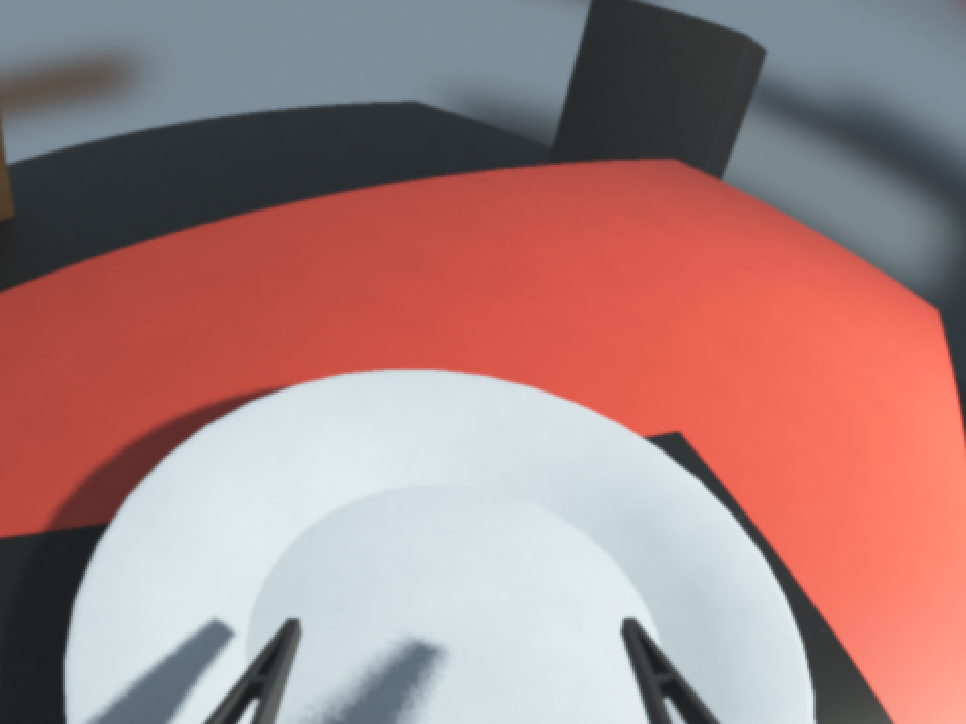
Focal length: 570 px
the plate @ (434, 657) lateral offset from jaws (millimetres; count left as positive):
+9
the surface at (755, 391) horizontal side vs hand:
right
the surface at (474, 560) lateral offset from the gripper axis (millimetres; count left as positive):
-5
the surface at (186, 409) relative offset (hand frame) (millimetres; use signs: + is left and down and forward):
+128, -31, +106
axial distance tip to the surface at (755, 391) (millimetres):
218
vertical end effector jog to the plate @ (434, 657) in wrist frame (millimetres; positive means down):
+22
fingertip plane to the plate @ (434, 657) (millimetres):
12
